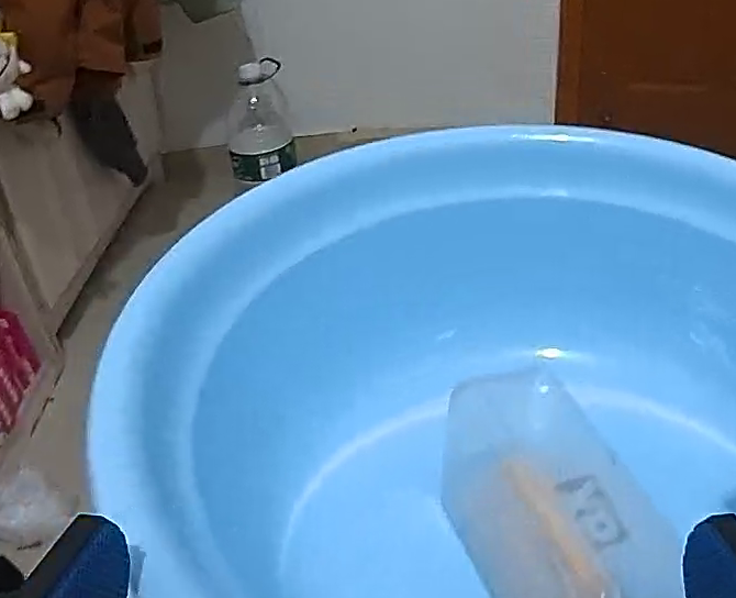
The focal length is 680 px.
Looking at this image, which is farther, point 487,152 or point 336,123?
point 336,123

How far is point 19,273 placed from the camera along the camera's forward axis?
1023 millimetres

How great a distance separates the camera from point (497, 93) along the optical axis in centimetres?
156.5

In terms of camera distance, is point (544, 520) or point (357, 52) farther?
point (357, 52)

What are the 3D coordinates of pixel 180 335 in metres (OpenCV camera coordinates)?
(-0.055, 0.011, 0.194)

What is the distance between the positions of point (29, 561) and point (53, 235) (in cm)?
57.6

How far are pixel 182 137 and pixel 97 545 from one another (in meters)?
1.685

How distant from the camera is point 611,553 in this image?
0.157m

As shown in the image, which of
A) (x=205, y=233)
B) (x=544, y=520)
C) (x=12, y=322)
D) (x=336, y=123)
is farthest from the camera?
(x=336, y=123)

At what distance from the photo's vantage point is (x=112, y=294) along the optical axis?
4.382 ft

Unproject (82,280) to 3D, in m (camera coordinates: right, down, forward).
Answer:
(-0.565, -0.039, 1.259)

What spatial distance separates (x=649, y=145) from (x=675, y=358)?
0.089 meters

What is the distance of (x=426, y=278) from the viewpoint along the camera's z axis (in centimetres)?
27.1

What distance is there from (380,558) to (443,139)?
164mm

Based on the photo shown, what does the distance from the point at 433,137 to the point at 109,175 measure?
120.8 cm

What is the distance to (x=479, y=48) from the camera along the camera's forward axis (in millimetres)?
1496

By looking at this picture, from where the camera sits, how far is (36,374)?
108.4cm

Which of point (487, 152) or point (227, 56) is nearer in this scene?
point (487, 152)

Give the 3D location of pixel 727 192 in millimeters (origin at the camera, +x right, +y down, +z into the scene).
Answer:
(140, -43, 236)

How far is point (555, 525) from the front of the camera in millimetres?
168

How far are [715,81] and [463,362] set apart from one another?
61.26 inches

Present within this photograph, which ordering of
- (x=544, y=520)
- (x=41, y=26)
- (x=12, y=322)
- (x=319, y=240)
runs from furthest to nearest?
(x=12, y=322) > (x=41, y=26) > (x=319, y=240) > (x=544, y=520)

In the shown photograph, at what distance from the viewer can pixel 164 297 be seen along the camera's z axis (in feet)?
0.640
